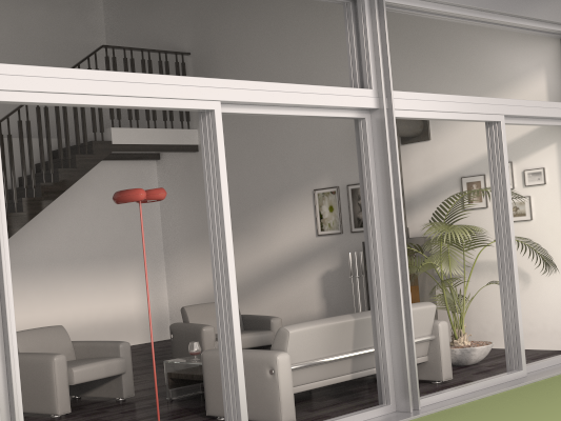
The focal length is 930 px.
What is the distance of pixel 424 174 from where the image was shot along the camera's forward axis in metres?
10.6

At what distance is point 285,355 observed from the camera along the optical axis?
665cm

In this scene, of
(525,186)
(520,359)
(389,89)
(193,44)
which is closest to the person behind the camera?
(389,89)

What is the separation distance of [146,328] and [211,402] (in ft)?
21.7

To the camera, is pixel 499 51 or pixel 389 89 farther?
pixel 499 51

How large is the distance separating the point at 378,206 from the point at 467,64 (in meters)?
3.81

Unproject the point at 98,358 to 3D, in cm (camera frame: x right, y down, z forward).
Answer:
(-163, 133, 823)

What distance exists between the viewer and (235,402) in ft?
18.7

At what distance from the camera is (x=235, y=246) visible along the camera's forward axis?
12.8 metres

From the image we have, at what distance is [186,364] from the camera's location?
330 inches

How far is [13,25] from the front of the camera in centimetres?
1349

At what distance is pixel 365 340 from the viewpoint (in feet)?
24.2

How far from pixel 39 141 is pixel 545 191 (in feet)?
19.5

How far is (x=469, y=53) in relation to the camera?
33.3 ft

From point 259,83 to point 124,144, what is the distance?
6591 mm

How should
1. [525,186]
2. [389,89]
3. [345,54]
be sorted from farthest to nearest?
1. [345,54]
2. [525,186]
3. [389,89]

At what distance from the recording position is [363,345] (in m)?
7.38

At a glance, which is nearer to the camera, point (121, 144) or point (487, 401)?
point (487, 401)

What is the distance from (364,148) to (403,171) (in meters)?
3.97

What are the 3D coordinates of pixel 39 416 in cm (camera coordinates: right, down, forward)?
(-207, 177, 783)

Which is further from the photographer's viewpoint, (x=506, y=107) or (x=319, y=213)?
(x=319, y=213)

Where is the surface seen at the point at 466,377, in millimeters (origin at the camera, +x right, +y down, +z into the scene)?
(1620, 1461, 8288)

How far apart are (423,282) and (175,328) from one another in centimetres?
265
